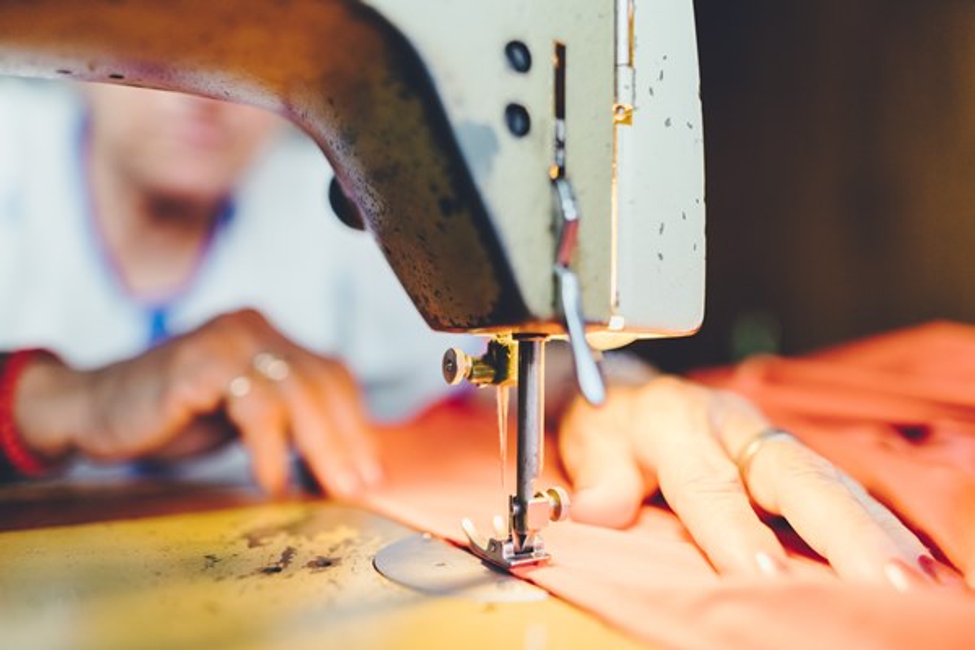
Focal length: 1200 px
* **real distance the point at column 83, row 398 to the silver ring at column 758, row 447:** 26.6 cm
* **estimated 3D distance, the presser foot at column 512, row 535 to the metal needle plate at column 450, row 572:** 2.0 cm
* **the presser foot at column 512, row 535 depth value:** 32.9 cm
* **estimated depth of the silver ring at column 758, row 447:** 37.3 cm
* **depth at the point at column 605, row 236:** 31.4 cm
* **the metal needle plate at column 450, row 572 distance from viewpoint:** 32.6 cm
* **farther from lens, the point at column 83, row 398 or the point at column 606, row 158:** the point at column 83, row 398
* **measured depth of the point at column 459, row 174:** 30.0 cm
